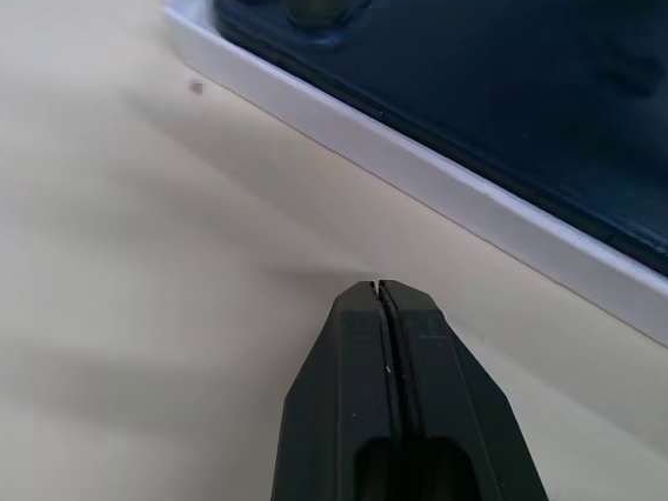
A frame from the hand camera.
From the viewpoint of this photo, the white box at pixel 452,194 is 0.102 meters away.
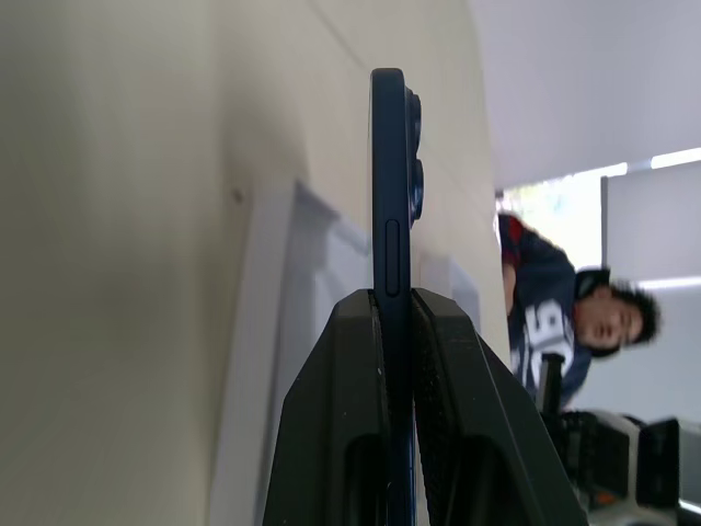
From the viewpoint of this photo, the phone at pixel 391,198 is 0.094 meters away.
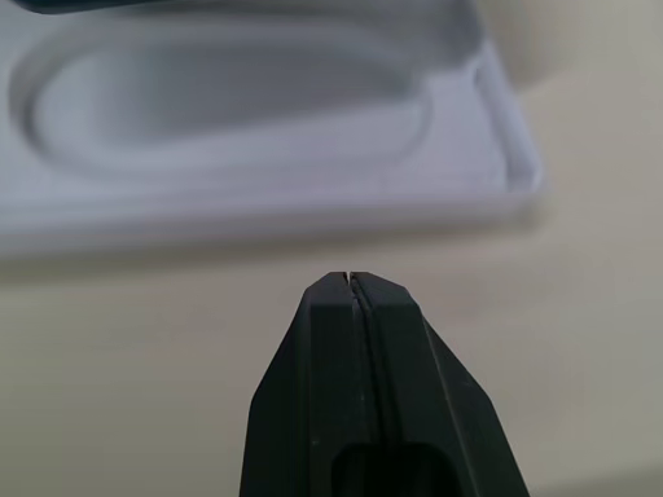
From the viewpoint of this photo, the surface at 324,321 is 0.074 meters away.
